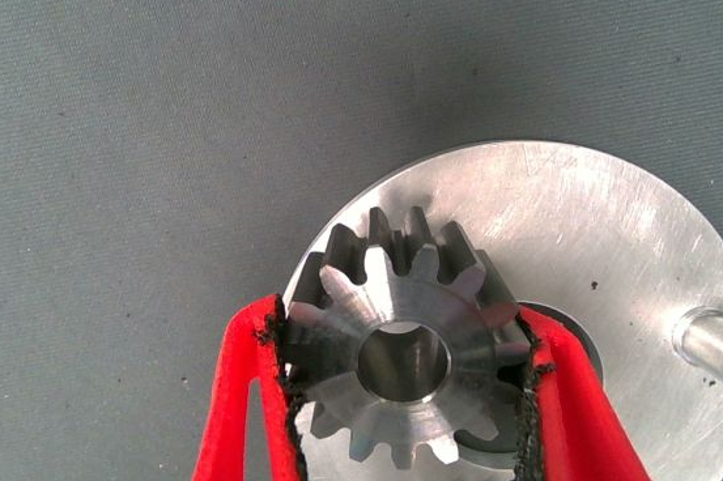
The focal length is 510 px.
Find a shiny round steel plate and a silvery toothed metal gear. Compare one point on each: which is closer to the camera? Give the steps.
Shiny round steel plate: pixel (588, 238), depth ≈ 13.2 cm
Silvery toothed metal gear: pixel (365, 303), depth ≈ 8.3 cm
Depths: 8.3 < 13.2
Closer: silvery toothed metal gear
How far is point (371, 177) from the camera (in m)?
0.137
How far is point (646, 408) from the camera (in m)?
0.144
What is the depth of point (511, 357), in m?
0.083
